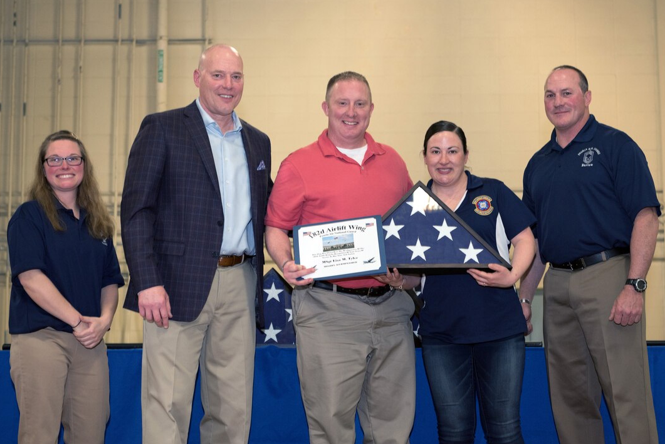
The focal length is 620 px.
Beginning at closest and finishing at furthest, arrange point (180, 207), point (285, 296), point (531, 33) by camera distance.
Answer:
point (180, 207)
point (285, 296)
point (531, 33)

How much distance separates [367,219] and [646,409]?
4.62 ft

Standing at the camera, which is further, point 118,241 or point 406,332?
point 118,241

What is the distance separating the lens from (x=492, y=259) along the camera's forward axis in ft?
7.78

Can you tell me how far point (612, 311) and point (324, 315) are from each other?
1.18 metres

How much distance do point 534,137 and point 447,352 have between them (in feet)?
15.9

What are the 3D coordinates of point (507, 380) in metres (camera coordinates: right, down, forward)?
(0.66, 0.60, 2.37)

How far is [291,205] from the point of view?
256 centimetres

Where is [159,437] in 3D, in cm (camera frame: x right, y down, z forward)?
(-65, 81, 234)

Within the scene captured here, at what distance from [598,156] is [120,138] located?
546 centimetres

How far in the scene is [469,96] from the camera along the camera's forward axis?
6.75m

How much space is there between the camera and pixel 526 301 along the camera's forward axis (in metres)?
2.90

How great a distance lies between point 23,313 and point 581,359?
7.66 ft

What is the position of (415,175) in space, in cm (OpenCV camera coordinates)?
(90, -51, 679)

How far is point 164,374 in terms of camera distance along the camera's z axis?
235 centimetres

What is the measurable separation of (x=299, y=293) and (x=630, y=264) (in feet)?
4.52

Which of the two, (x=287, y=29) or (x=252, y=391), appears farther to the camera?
(x=287, y=29)

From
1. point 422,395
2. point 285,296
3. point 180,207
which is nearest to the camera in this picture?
point 180,207

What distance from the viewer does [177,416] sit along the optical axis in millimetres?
2374

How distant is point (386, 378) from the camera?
251 cm

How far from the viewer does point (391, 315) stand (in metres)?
2.54

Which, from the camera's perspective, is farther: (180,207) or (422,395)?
(422,395)

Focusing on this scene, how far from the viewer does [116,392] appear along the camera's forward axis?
2929 mm
